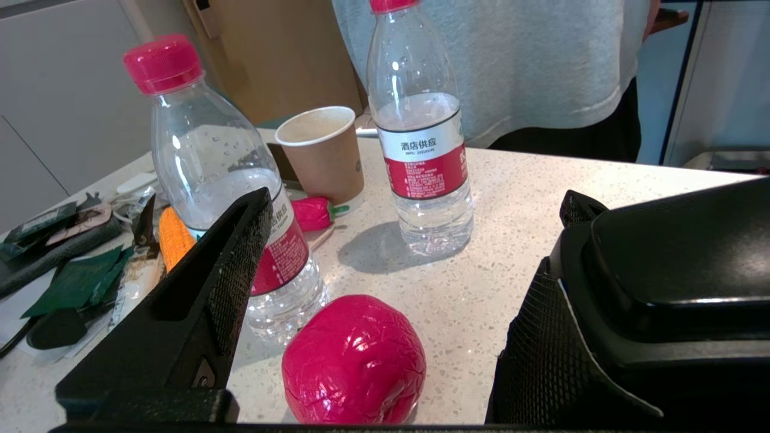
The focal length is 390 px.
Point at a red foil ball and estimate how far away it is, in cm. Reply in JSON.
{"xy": [354, 359], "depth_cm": 19.4}
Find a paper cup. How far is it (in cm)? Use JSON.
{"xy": [324, 153], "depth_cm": 35.9}
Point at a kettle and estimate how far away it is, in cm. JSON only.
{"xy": [679, 270], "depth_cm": 7.0}
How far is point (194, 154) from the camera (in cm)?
20.3
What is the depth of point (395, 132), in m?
0.27
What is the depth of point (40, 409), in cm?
29.1
